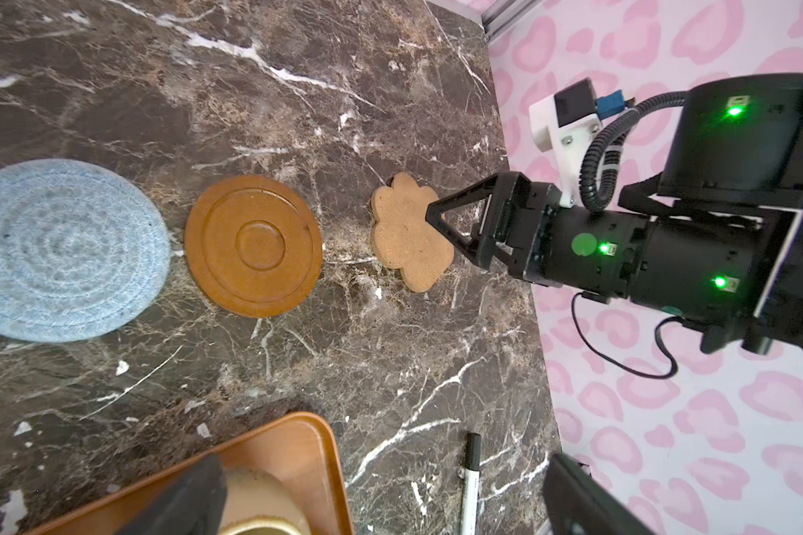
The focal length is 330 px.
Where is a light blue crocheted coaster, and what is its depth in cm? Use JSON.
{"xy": [51, 263], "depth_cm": 20.2}
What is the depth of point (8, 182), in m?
0.195
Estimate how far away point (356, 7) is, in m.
0.372
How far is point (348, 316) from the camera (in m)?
0.326
